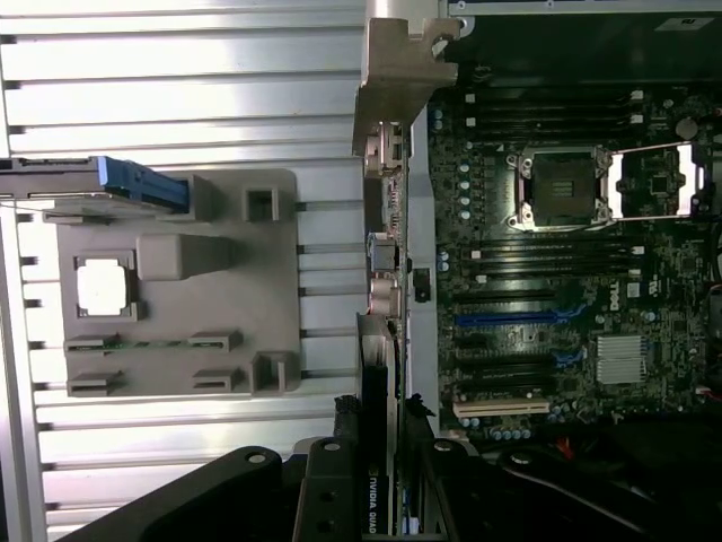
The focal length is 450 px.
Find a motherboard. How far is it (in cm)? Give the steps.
Pixel: (575, 192)
Edge pixels: (566, 422), (575, 88)
Span in the image = sqrt((575 - 566)**2 + (422 - 88)**2) = 334 px
True span ~ 30.6 cm
Depth = focal length * true span / span in the image = 450 * 30.6 / 334 = 41.2 cm
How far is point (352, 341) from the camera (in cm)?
42.6
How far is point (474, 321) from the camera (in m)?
0.406
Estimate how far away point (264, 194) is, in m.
0.378
